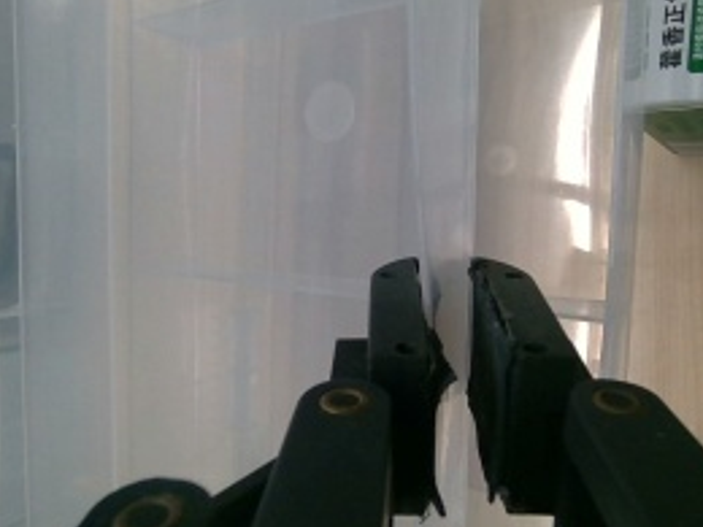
Prompt: how much further back is pixel (x=317, y=98) compared to pixel (x=642, y=449)
In centimetres, please. Return JSON.
Response: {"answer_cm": 15.1}

Prompt: how much further back is pixel (x=214, y=371) compared to pixel (x=360, y=74)
In centimetres, please. Return JSON.
Response: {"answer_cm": 4.9}

Prompt: how much further back is pixel (x=304, y=217) compared to pixel (x=512, y=379)
In centimetres, please. Return JSON.
Response: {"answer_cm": 14.2}

Prompt: Compute the depth of pixel (x=690, y=68) in camera coordinates. In centimetres, please. Return JSON.
Response: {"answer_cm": 14.5}

Prompt: Say how far pixel (x=214, y=371) is from pixel (x=360, y=74). In centimetres, please. Return JSON.
Response: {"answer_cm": 13.5}

